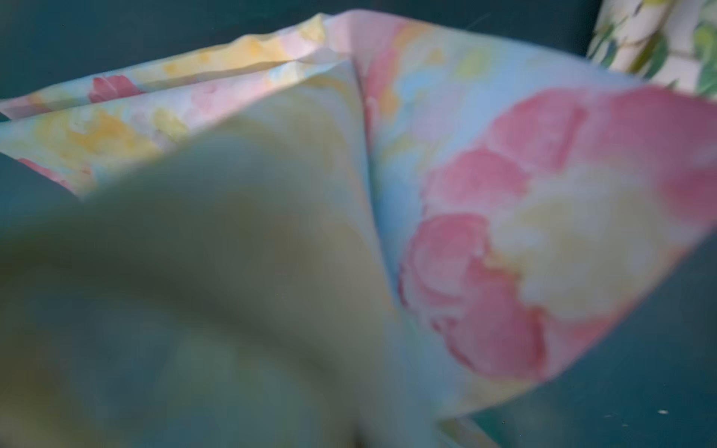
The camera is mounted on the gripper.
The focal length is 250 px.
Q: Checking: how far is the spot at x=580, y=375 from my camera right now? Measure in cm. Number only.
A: 21.0
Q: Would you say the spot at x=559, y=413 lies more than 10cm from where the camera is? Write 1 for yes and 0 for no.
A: 1
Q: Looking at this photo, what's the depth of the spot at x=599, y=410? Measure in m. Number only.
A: 0.224
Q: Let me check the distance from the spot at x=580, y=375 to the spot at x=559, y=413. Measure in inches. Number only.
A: 2.3
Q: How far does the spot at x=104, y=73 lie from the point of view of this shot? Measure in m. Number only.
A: 0.152
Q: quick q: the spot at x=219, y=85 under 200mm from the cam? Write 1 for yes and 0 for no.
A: 1
